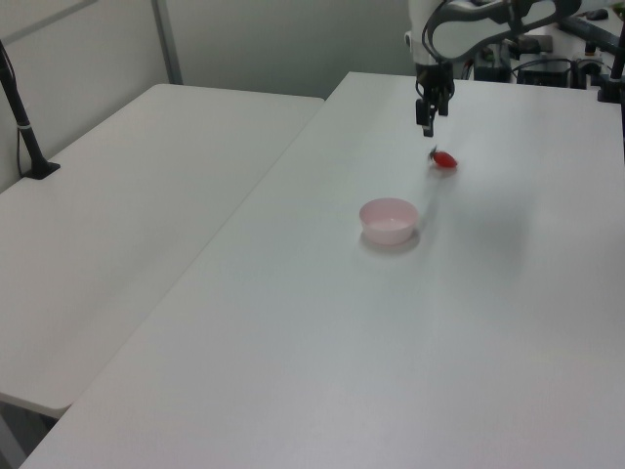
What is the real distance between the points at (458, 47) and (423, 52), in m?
0.15
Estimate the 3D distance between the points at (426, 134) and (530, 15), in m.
0.38
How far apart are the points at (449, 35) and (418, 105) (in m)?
0.22
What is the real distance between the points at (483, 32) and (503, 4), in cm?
5.4
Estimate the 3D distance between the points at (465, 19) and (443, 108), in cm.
35.0
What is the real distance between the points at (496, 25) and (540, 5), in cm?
7.4
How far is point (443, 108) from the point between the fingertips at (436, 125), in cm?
4.5
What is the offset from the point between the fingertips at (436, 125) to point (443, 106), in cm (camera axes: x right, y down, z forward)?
1.8, -4.5, 0.4
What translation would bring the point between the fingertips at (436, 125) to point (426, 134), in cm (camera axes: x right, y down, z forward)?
-2.9, 2.6, -3.6
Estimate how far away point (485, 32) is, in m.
1.00
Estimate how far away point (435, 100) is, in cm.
125.6
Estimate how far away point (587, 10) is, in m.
0.94
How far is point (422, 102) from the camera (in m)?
1.23
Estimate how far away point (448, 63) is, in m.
1.20
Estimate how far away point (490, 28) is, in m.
0.99
